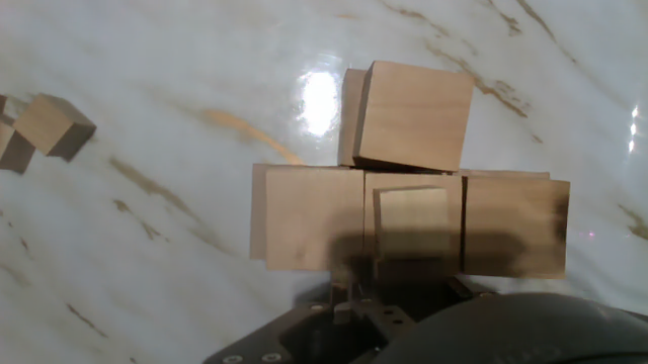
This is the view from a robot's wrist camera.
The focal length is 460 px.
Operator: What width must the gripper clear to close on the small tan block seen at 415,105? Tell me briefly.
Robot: Somewhere near 5.1 cm.
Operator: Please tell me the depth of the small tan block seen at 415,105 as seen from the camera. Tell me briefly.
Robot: 22.1 cm.
